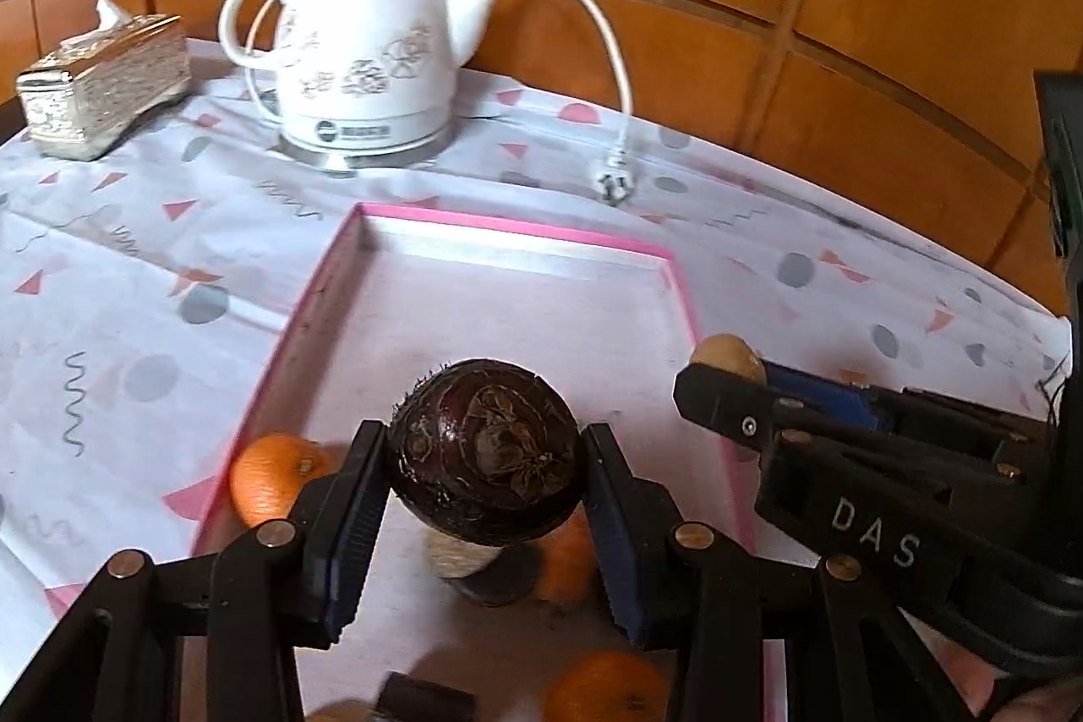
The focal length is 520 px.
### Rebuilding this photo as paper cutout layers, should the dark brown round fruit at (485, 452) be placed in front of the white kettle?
yes

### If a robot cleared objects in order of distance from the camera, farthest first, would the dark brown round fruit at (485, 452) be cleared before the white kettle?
no

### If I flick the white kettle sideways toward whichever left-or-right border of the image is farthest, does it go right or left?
right

